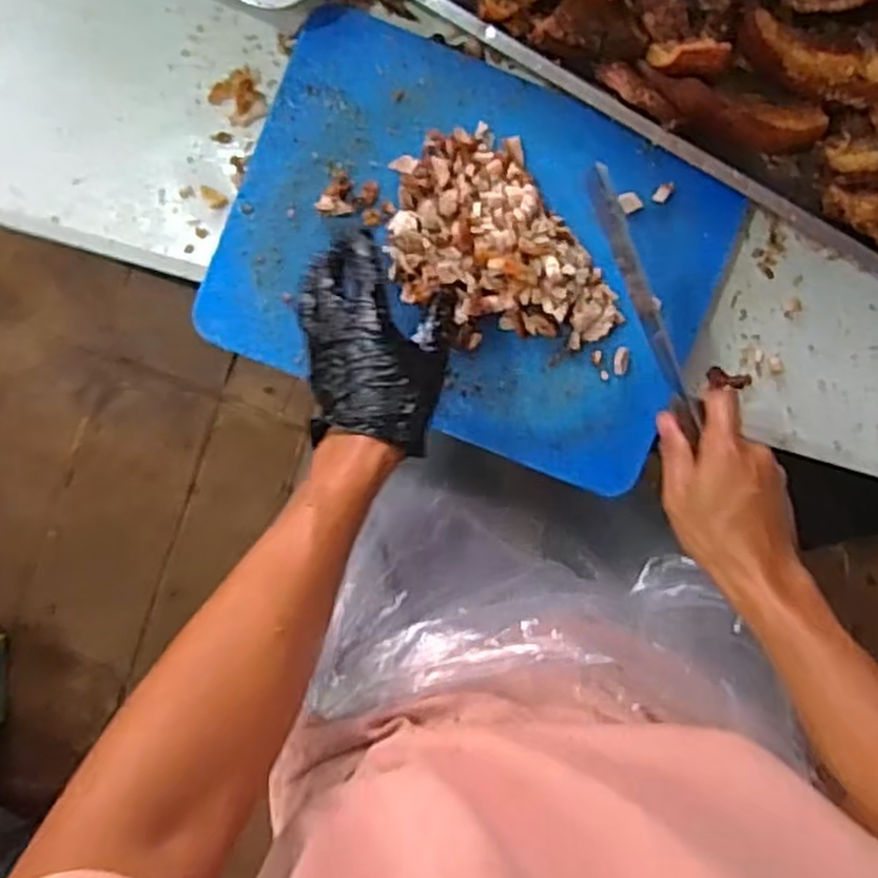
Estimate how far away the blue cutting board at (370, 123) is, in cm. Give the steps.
Opposite edges: (246, 161), (696, 341)
Real size: about 39.8 cm
Size in pixels = sqrt((696 - 246)^2 + (341 - 161)^2) = 485 px
Focal length: about 820 px
Distance from the camera = focal length * real size / size in pixels = 820 * 39.8 / 485 = 67.3 cm
